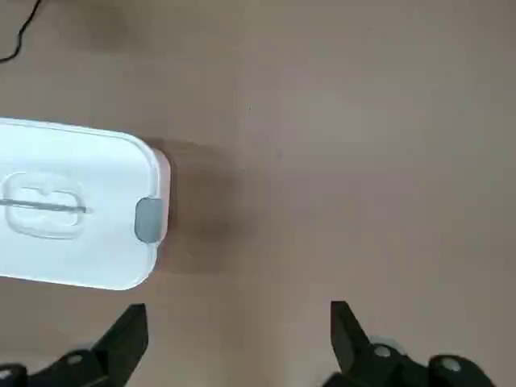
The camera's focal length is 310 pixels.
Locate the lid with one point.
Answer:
68,206
